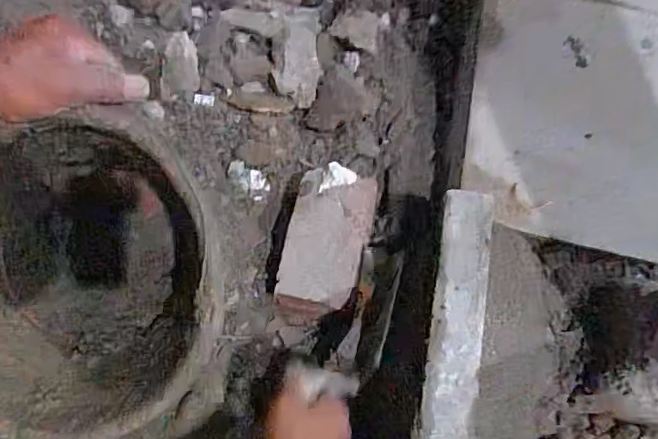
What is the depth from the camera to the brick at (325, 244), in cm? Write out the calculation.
Edge pixels: (338, 165), (295, 323)
Real size parallel to the image plane ≈ 20.2 cm
Size in the image = √((338 − 295)² + (323 − 165)²) = 164 px
Focal length ≈ 500 px
Distance from the camera = focal length × real size ÷ size in the image = 500 × 20.2 ÷ 164 = 61.6 cm
